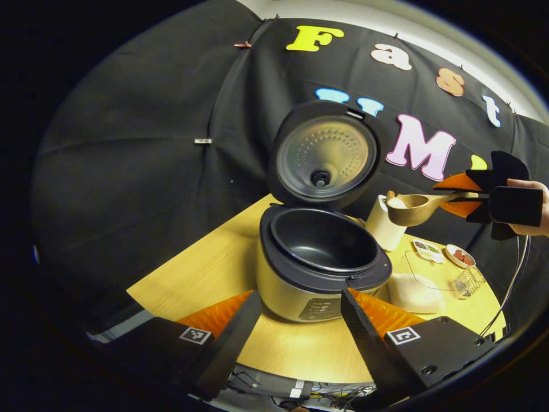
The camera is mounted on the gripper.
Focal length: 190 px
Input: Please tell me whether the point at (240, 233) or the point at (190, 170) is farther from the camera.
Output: point at (190, 170)
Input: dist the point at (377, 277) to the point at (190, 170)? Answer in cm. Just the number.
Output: 89.1
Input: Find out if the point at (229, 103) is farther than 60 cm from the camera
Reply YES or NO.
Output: YES
